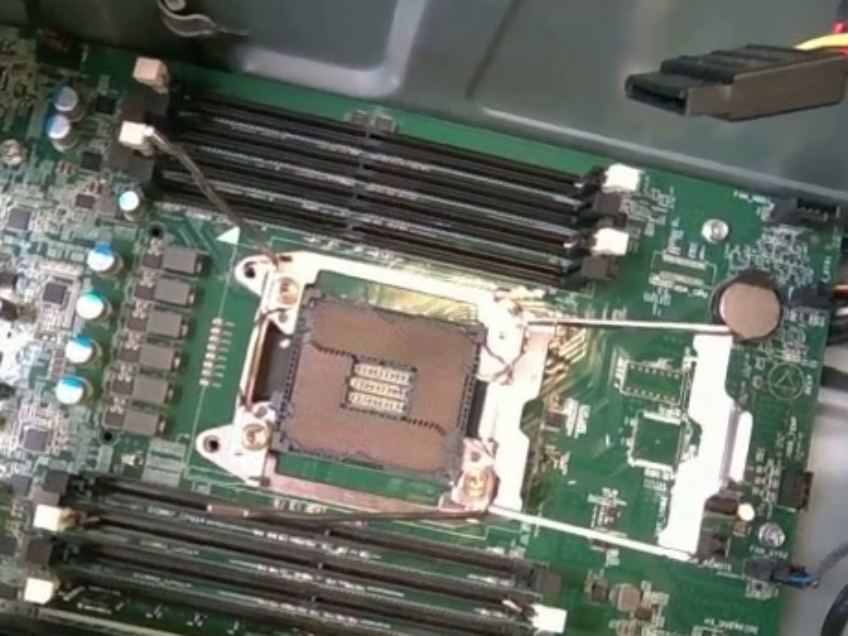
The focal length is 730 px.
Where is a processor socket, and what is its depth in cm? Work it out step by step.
Location: (373, 376)
Edges: (290, 368), (469, 402)
Size in the image = sqrt((469 - 290)**2 + (402 - 368)**2) = 182 px
Physical size ~ 5.8 cm
Distance = focal length * physical size / size in the image = 730 * 5.8 / 182 = 23.3 cm
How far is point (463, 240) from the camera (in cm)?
23.5
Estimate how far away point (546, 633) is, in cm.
21.8
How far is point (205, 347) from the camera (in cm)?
23.0
